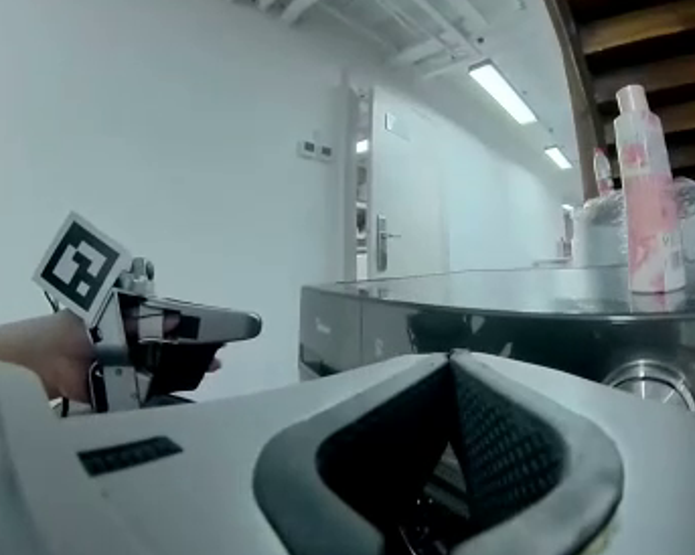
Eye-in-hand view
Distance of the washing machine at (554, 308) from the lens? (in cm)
19.5 centimetres
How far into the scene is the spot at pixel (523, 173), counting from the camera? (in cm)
352.5 centimetres
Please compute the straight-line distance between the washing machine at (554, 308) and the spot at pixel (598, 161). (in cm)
115.9 centimetres
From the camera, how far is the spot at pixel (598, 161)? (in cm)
87.0 centimetres
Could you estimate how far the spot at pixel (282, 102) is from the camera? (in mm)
1514 millimetres
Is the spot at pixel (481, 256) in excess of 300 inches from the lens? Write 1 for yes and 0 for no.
0
